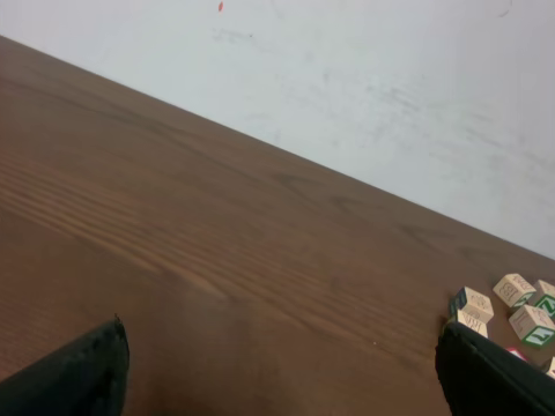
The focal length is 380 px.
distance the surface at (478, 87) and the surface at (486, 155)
About 105 millimeters.
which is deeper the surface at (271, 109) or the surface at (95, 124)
The surface at (271, 109).
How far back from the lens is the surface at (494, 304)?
About 453 millimeters.
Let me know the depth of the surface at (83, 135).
About 452 millimeters.
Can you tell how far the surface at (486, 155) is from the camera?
About 560 millimeters.
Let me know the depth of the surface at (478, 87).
About 519 millimeters.
